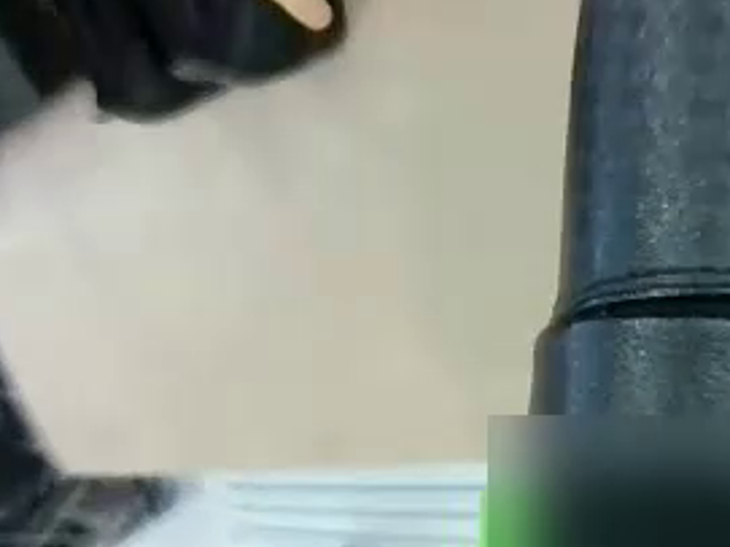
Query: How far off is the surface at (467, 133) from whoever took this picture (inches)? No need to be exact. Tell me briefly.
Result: The surface at (467, 133) has a depth from the camera of 22 inches.
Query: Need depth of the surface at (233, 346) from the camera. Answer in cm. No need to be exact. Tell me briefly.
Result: Along the camera's viewing axis, the surface at (233, 346) is 80 centimeters out.
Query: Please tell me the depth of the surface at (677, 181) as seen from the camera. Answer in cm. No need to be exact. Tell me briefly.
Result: Looking through the camera, the surface at (677, 181) is about 12 centimeters away.
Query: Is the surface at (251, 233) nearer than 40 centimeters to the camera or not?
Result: no
